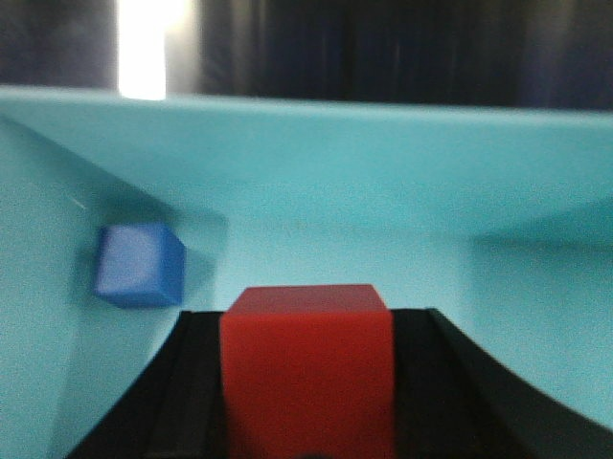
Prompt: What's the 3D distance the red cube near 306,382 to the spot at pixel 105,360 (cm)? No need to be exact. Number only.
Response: 19

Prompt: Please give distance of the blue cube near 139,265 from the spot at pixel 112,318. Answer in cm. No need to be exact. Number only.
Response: 5

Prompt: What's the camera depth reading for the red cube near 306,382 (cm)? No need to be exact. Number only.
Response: 9

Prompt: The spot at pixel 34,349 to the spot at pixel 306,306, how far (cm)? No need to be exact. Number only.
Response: 19

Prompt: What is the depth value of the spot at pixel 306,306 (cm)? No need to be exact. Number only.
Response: 9

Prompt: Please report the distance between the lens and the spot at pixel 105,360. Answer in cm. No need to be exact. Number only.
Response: 25

